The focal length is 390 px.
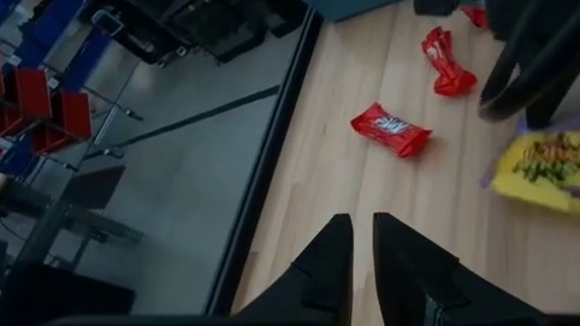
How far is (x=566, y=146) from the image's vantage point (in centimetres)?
23.7

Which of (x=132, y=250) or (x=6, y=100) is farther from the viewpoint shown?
(x=6, y=100)

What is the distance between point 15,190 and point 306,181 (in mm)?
2340

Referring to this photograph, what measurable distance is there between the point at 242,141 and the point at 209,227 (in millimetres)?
538

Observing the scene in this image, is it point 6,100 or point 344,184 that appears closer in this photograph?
point 344,184

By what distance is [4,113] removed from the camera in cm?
330.7

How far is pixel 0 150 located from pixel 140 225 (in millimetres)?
2147

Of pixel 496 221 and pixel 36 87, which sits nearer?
pixel 496 221

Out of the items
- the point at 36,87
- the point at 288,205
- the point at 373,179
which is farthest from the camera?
the point at 36,87

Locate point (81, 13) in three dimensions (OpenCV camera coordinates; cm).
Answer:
(-194.9, -140.2, 379.8)

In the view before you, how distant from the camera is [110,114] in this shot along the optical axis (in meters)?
3.948

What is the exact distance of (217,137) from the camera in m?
2.564

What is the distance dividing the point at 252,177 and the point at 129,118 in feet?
13.234

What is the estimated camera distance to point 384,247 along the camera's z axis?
0.086 m

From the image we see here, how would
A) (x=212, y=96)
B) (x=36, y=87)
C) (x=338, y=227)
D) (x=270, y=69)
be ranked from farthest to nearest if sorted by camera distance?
1. (x=36, y=87)
2. (x=212, y=96)
3. (x=270, y=69)
4. (x=338, y=227)

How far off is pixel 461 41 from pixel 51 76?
3.921 meters

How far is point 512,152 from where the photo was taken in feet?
0.865

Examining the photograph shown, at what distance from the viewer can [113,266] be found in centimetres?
264.0

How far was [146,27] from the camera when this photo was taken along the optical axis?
3.747 m

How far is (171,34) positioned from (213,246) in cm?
251.6

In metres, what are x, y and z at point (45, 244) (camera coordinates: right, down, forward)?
(-1.365, 0.458, 2.281)

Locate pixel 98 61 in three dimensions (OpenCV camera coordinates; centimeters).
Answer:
(-209.8, -111.3, 444.2)

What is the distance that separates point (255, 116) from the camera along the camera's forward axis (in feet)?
7.703
